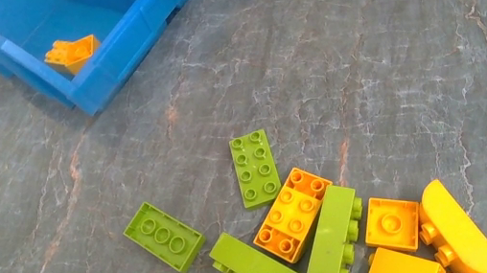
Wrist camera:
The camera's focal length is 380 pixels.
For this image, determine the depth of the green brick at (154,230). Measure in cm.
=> 30.2 cm
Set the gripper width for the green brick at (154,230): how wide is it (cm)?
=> 3.2 cm
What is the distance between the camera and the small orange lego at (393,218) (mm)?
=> 252 mm
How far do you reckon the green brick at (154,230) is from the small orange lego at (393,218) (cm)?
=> 18.0 cm
